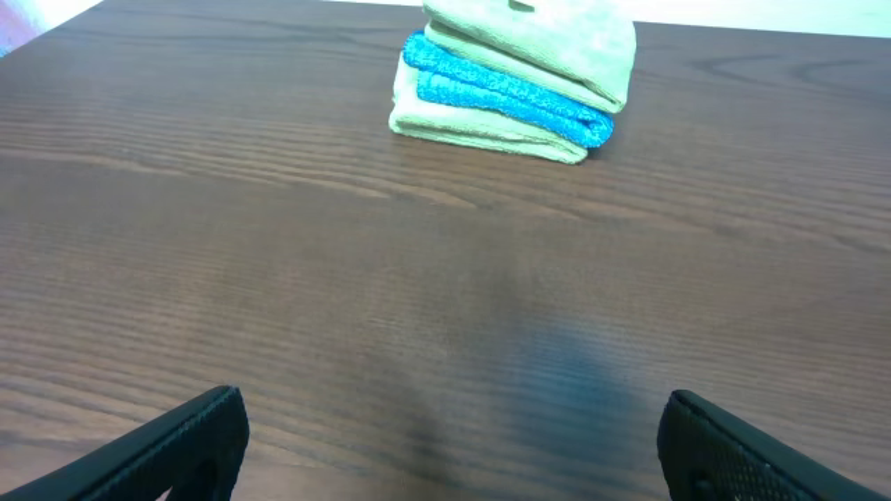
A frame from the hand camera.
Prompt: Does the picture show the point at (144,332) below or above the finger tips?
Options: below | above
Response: above

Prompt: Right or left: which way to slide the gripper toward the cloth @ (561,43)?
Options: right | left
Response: right

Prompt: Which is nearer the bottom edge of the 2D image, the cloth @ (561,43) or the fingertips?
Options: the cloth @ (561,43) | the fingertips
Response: the fingertips

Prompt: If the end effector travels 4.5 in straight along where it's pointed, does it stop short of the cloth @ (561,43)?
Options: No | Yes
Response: Yes

